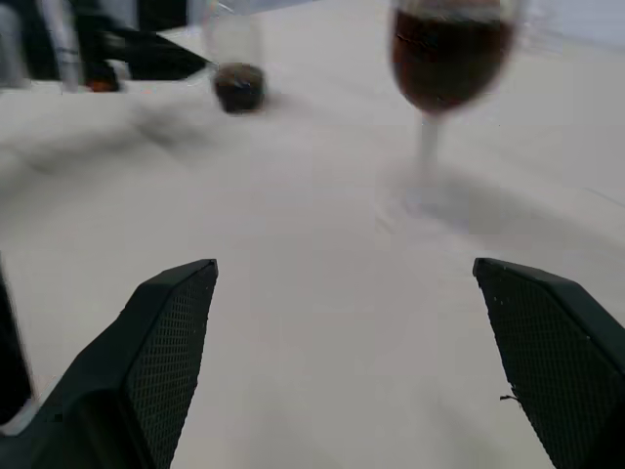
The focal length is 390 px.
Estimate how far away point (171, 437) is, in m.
0.070
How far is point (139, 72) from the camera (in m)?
0.321
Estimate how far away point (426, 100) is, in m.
0.217
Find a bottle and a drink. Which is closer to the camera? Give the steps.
Bottle: pixel (237, 78), depth ≈ 40.2 cm
Drink: pixel (447, 56), depth ≈ 19.3 cm
Depths: 19.3 < 40.2
Closer: drink
